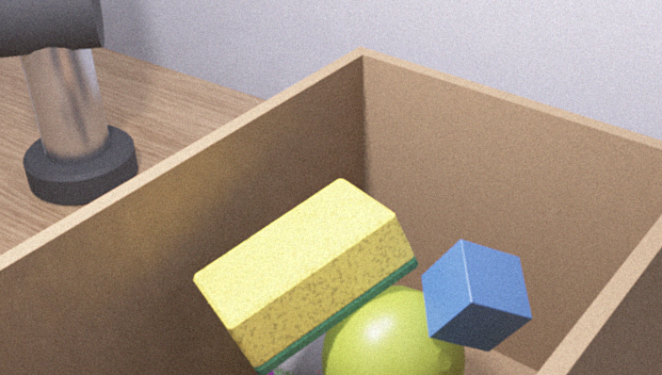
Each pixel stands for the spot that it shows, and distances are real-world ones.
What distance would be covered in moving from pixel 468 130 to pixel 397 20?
1.675 feet

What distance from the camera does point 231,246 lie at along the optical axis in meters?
0.560

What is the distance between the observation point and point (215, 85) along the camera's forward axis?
3.447 feet

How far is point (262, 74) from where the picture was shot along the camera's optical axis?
49.01 inches

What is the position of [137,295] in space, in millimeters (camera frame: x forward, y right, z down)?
(504, -114, 63)

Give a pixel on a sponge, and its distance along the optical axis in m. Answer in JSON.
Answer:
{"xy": [306, 273], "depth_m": 0.446}

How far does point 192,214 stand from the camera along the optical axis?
1.703 ft

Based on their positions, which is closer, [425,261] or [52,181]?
[425,261]

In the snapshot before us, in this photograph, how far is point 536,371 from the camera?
64.3 cm

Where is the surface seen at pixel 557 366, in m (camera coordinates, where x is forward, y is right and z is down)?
(0.356, 0.095, 0.075)

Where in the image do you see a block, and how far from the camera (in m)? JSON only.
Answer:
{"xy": [475, 297], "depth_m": 0.429}

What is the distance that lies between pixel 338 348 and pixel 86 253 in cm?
14.4

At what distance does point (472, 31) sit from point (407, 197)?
1.383 ft

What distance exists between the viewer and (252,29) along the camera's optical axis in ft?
3.974

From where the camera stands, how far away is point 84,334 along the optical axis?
1.578 feet

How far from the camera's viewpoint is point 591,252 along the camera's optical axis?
558 mm

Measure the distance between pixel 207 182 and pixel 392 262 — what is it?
12.9 centimetres

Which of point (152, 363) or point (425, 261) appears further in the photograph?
point (425, 261)
